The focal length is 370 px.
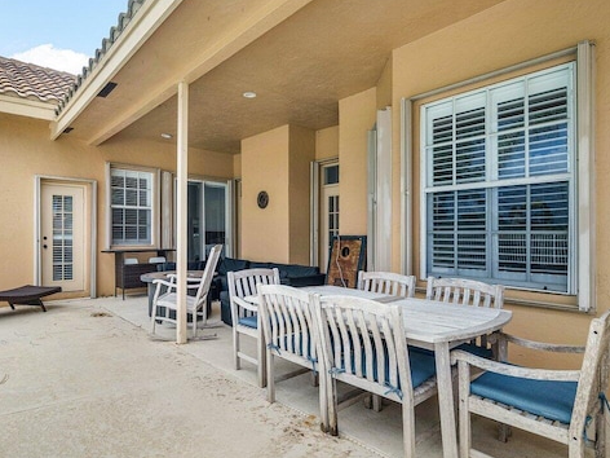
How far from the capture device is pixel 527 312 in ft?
9.53

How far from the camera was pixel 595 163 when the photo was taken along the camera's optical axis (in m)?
2.61

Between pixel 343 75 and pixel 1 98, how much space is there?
189 inches

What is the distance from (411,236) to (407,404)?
2.16 meters

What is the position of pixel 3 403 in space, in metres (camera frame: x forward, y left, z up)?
(2.37, 2.06, -1.18)

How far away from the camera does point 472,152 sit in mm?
3313

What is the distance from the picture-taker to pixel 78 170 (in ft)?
21.2

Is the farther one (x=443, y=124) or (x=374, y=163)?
(x=374, y=163)

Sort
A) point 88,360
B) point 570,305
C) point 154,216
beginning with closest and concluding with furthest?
1. point 570,305
2. point 88,360
3. point 154,216

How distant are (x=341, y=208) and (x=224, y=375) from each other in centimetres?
294

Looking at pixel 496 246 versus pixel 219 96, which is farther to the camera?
pixel 219 96

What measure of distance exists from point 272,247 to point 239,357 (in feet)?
11.9

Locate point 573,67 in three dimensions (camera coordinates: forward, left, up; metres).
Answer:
(2.76, -1.89, 1.14)

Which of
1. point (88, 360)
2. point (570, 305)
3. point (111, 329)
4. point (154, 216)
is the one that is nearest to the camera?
point (570, 305)

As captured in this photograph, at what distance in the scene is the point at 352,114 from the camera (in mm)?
5091

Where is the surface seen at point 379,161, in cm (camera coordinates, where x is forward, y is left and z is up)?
(398, -77, 71)

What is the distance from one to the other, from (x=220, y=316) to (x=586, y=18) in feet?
15.6

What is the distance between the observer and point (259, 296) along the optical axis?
2482 millimetres

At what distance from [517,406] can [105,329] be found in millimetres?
4357

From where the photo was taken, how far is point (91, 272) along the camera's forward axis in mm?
6484

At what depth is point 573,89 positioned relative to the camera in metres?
2.75

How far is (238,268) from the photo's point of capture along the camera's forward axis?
235 inches

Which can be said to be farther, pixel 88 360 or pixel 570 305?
pixel 88 360
